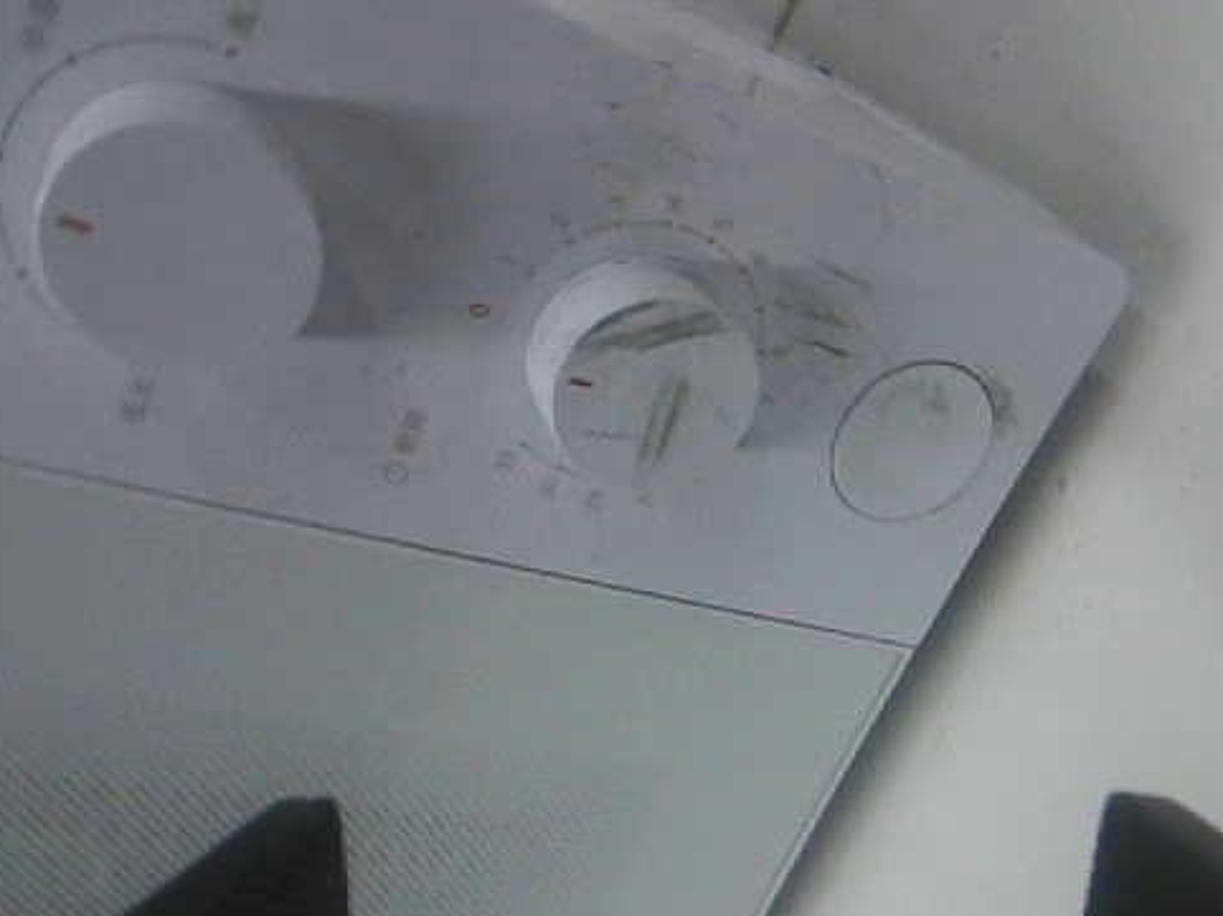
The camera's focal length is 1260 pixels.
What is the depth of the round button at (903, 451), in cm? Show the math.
True size ≈ 3.5 cm
Edge pixels: (850, 505), (978, 378)
Size in pixels = sqrt((978 - 850)^2 + (505 - 378)^2) = 180 px
Depth = focal length * true size / size in pixels = 1260 * 3.5 / 180 = 24.5 cm
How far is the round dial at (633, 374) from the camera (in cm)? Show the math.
True size ≈ 3.9 cm
Edge pixels: (554, 299), (724, 459)
Size in pixels = sqrt((724 - 554)^2 + (459 - 299)^2) = 233 px
Depth = focal length * true size / size in pixels = 1260 * 3.9 / 233 = 21.1 cm
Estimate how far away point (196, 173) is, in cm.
16.8
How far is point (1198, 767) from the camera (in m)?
0.232
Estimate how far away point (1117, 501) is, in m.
0.262
